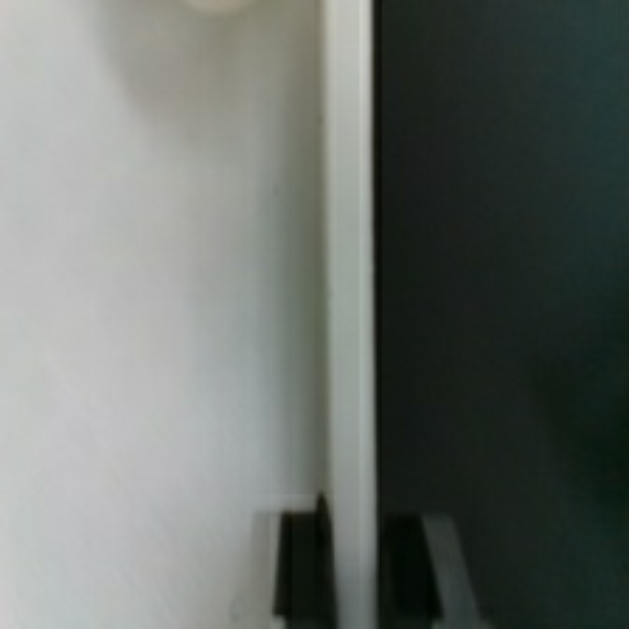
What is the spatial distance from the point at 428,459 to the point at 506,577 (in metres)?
0.032

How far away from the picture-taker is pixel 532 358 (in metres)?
0.132

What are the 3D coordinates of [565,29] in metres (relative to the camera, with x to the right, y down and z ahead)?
(0.069, -0.044, 0.125)

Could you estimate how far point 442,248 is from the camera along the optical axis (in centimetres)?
13.2

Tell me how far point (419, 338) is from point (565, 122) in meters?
0.054

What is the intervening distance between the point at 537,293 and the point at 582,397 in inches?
0.88

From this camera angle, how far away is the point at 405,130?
0.130 m

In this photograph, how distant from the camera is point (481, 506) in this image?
13.6 cm

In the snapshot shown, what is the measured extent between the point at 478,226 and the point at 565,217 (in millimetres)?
25

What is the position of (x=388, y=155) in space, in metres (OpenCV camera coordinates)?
(0.021, -0.026, 0.131)

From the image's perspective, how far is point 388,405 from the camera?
0.445ft

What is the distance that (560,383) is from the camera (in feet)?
0.434

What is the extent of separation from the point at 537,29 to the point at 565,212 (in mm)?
30

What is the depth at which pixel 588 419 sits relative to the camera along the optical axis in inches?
5.22

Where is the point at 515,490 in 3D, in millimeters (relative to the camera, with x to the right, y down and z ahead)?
(60, 31, 135)

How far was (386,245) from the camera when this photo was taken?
0.435 feet

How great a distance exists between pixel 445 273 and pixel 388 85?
3.5 cm

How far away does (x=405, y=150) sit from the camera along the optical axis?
130 mm
